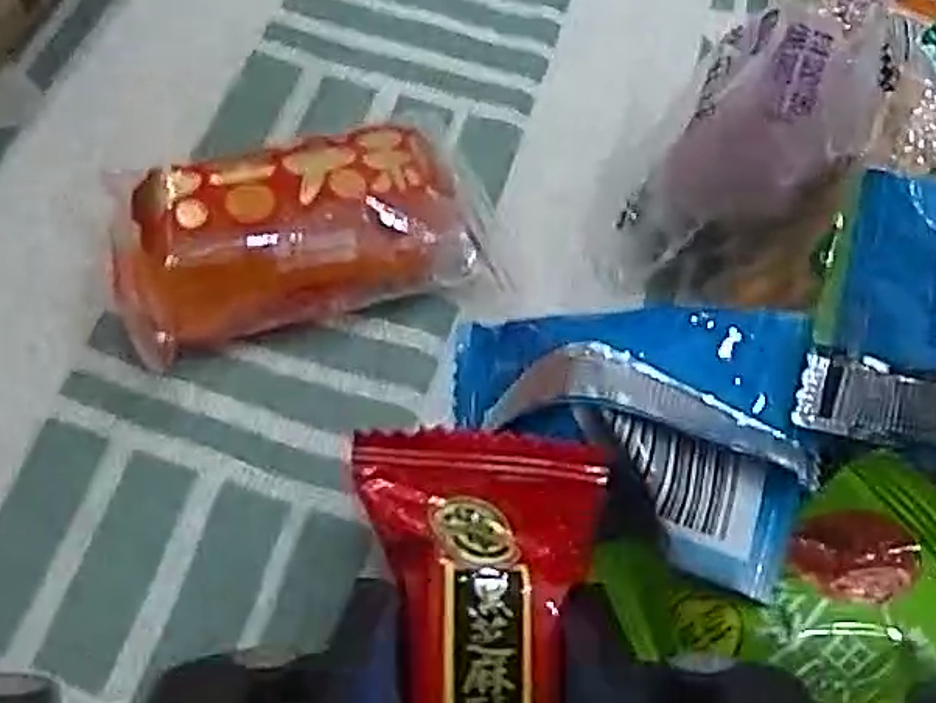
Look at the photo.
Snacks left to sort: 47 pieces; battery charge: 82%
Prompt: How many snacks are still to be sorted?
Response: 47 pieces

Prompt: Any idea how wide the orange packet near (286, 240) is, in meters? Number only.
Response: 0.029

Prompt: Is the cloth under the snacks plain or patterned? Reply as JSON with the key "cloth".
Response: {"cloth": "patterned"}

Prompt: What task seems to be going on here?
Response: Wrapped snacks appear to be getting picked up or sorted by a gripper.

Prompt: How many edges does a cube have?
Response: 12 edges

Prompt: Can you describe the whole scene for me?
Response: Several wrapped snacks lie on a pale cloth with grey-green stripes and blocks. One wrapped item sits apart on the left, while the others are bunched together on the right. Dark parts, probably of a gripper, show along the bottom edge.

